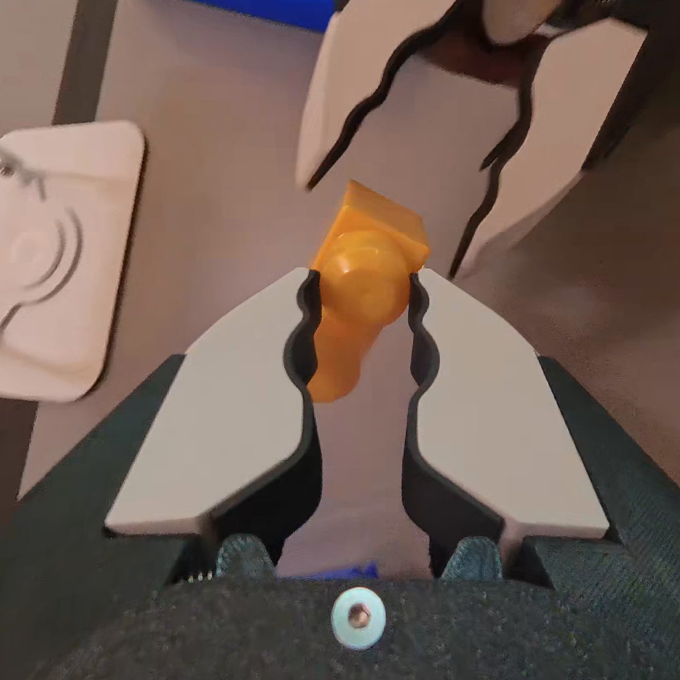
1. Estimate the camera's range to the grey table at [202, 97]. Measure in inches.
About 14.0 in.
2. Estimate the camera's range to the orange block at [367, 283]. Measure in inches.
About 4.9 in.
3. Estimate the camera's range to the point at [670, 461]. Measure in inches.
About 9.1 in.
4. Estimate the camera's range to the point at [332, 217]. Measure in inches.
About 12.2 in.
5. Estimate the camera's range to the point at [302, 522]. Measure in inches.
About 3.1 in.
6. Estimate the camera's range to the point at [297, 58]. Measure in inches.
About 13.2 in.
